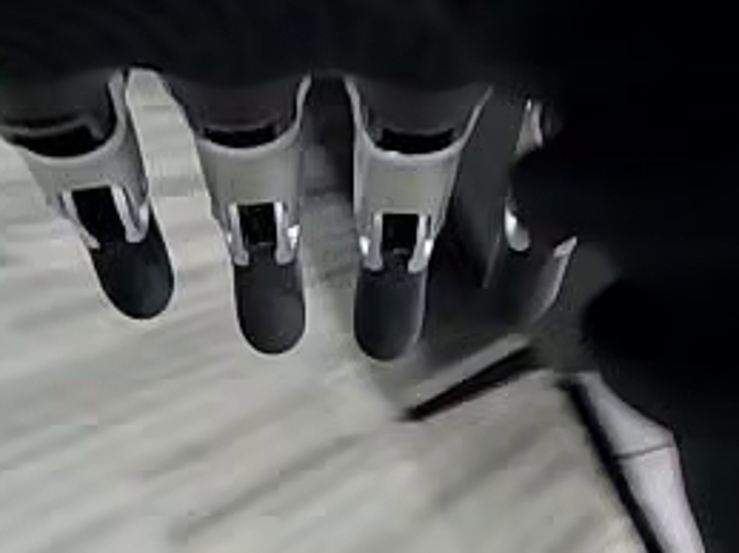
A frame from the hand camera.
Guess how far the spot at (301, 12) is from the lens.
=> 0.081 metres, roughly.
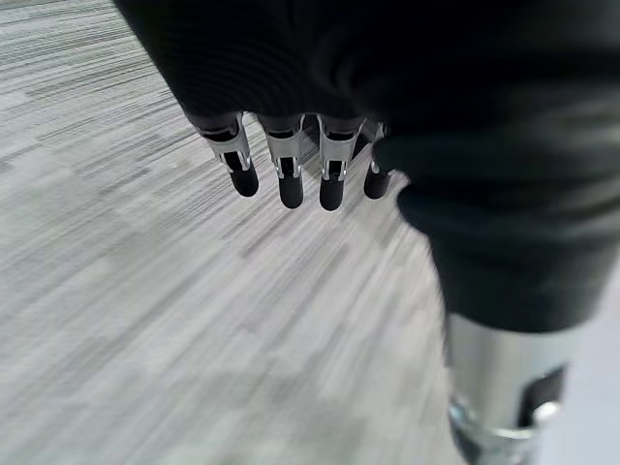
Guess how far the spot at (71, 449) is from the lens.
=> 0.456 metres, roughly.
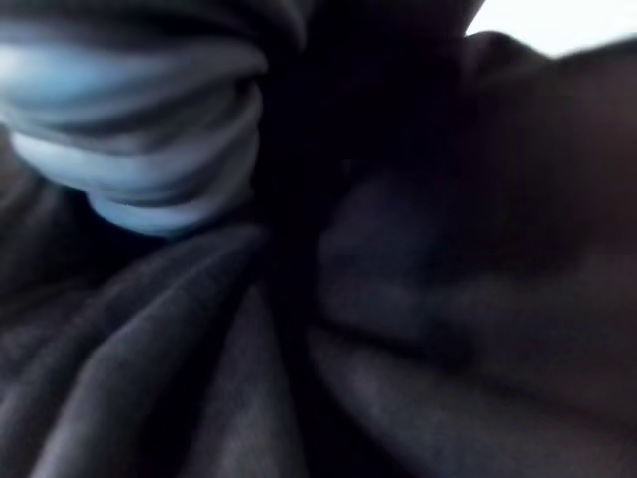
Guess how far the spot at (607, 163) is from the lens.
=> 0.079 metres, roughly.
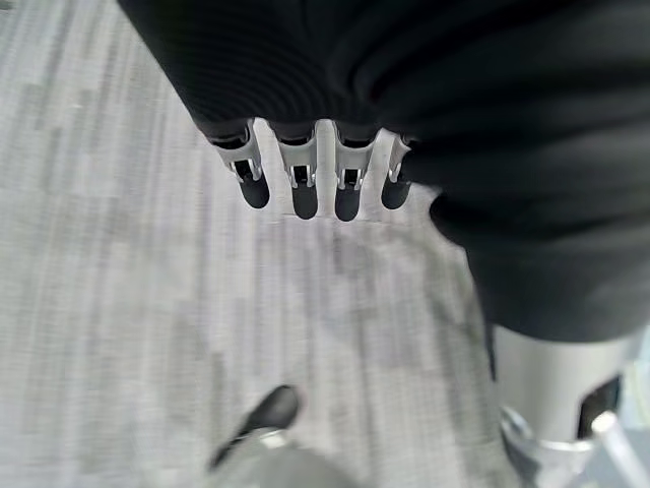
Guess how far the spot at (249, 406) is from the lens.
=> 0.523 metres, roughly.
